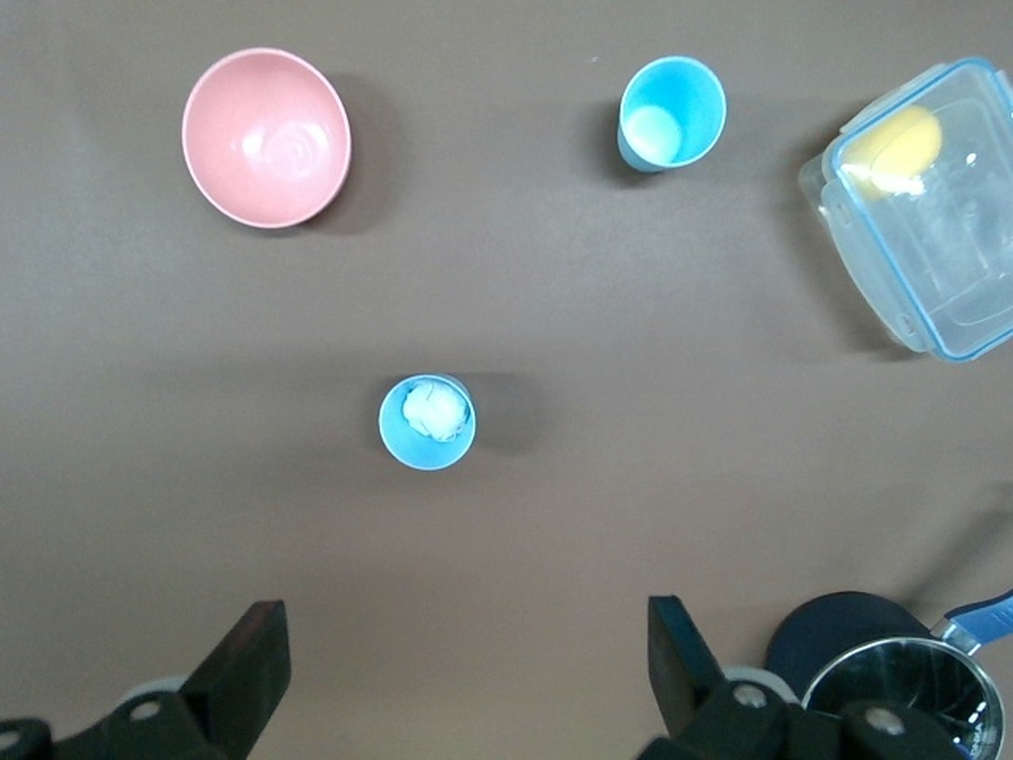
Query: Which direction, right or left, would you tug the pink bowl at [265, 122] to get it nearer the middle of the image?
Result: right
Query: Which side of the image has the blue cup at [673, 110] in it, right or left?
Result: right
